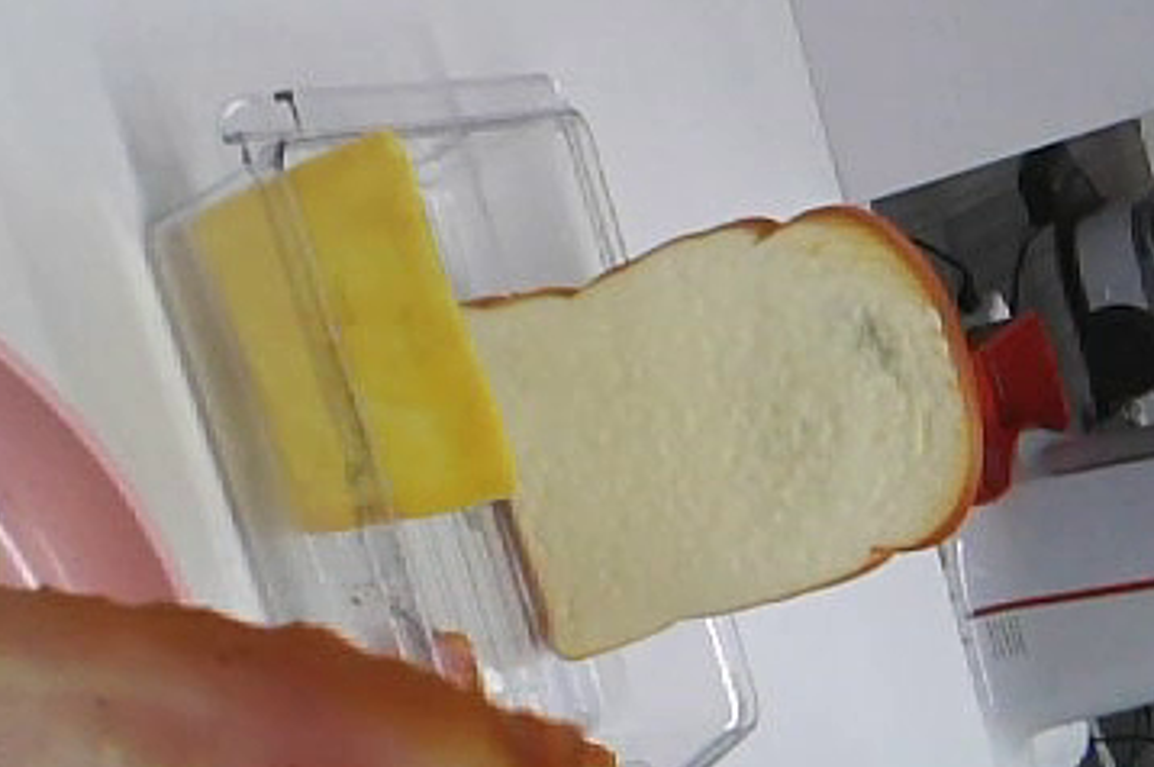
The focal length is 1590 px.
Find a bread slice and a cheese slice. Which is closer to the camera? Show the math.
Bread slice: pixel (736, 417), depth ≈ 42.4 cm
Cheese slice: pixel (323, 262), depth ≈ 34.4 cm
Comparison: 34.4 < 42.4
Closer to the camera: cheese slice
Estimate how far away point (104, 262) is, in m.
0.365
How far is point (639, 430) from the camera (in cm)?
43.4
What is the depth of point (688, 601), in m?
0.442
